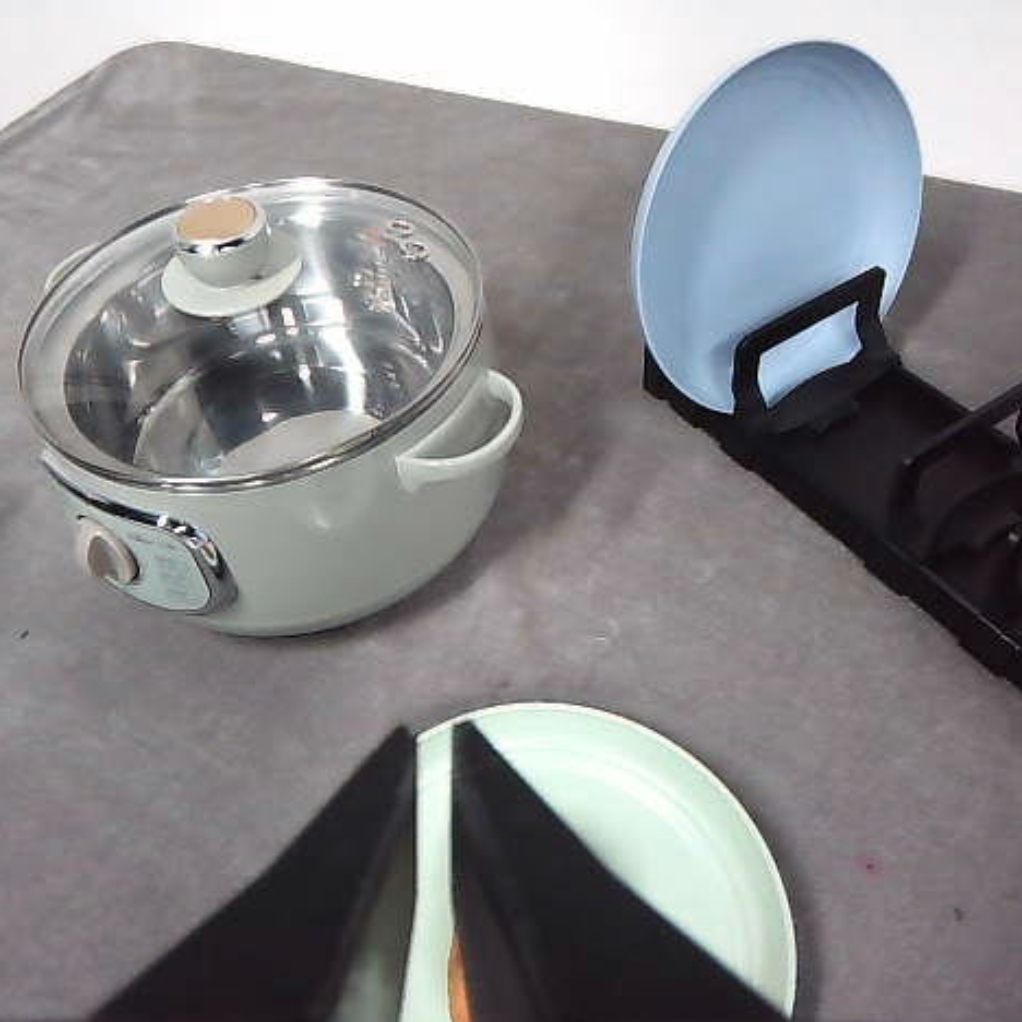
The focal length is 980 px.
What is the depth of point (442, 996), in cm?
40.9
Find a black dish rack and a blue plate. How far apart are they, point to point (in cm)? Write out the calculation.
Black dish rack: at (968, 514), depth: about 52.2 cm
Blue plate: at (785, 191), depth: about 56.4 cm
Gap across the image: about 20.1 cm
Depth gap = 56.4 - 52.2 = 4.2 cm
Straight-line distance = sqrt(gap across the image^2 + depth gap^2) = sqrt(20.1^2 + 4.2^2) = 20.5 cm
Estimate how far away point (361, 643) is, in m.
0.532
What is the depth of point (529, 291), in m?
0.713
